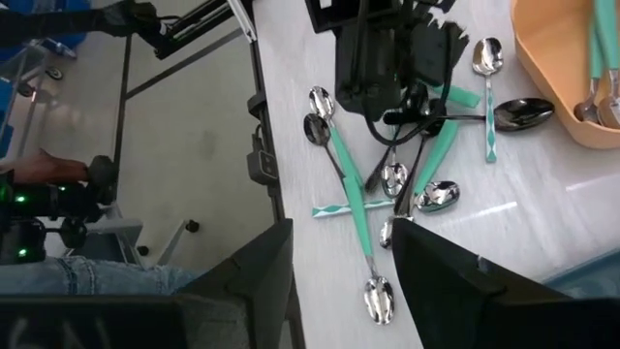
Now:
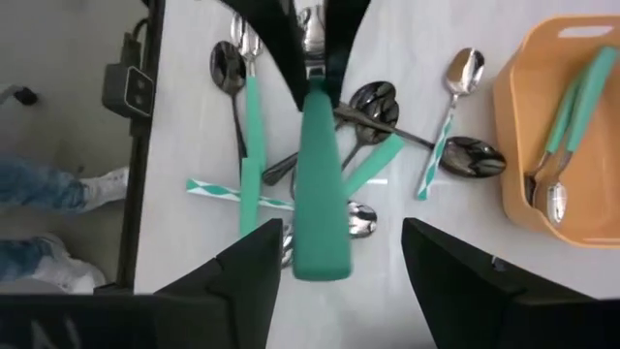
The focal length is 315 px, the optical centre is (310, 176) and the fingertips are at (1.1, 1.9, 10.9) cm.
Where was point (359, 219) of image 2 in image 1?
[442, 190]
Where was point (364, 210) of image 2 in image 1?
[444, 182]
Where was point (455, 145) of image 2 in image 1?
[500, 110]
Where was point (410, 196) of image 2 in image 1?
[481, 161]
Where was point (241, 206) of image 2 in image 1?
[353, 213]
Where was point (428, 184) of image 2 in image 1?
[493, 146]
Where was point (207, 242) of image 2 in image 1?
[338, 247]
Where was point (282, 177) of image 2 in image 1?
[375, 184]
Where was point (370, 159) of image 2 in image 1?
[436, 146]
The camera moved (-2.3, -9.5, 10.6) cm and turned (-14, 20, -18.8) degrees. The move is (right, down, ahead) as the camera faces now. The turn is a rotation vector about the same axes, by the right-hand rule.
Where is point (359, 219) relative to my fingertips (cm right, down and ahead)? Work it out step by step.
Same point in image 1: (442, 190)
Lens distortion: small
Without the rotation = (442, 190) rotated by (14, -20, 18.8) degrees = (328, 137)
Parallax in y = 137 - 219 = -82 px
Pixels from centre = 137 - 176 = -39 px
Depth = (focal length · move down - pixels from centre · move ahead) / parallax = (315 · (-9.5) - (-39) · 10.6) / (-82) = (-2992.5 - (-413.4)) / (-82) = -2579.1 / (-82) = 31.5 cm
Right of the camera = (x - centre x) · depth / focal length = (359 - 310) · 31.5 / 315 = 4.9 cm
Down from the camera = (y - centre y) · depth / focal length = (219 - 176) · 31.5 / 315 = 4.3 cm
From the fingertips = (right, down, depth) - fingertips = (4.9, 4.3, 31.5) - (1.1, 1.9, 10.9) = (3.8, 2.4, 20.6) cm
Would the fingertips close on that exact spot? no
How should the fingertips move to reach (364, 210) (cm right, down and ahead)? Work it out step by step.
Same point in image 1: (444, 182)
Lens distortion: small
Without the rotation = (444, 182) rotated by (14, -20, 18.8) degrees = (333, 130)
Parallax in y = 130 - 210 = -80 px
Pixels from centre = 130 - 176 = -46 px
Depth = (focal length · move down - pixels from centre · move ahead) / parallax = (315 · (-9.5) - (-46) · 10.6) / (-80) = (-2992.5 - (-487.6)) / (-80) = -2504.9 / (-80) = 31.3 cm
Right of the camera = (x - centre x) · depth / focal length = (364 - 310) · 31.3 / 315 = 5.4 cm
Down from the camera = (y - centre y) · depth / focal length = (210 - 176) · 31.3 / 315 = 3.4 cm
From the fingertips = (right, down, depth) - fingertips = (5.4, 3.4, 31.3) - (1.1, 1.9, 10.9) = (4.3, 1.5, 20.4) cm
Would the fingertips close on that exact spot? no
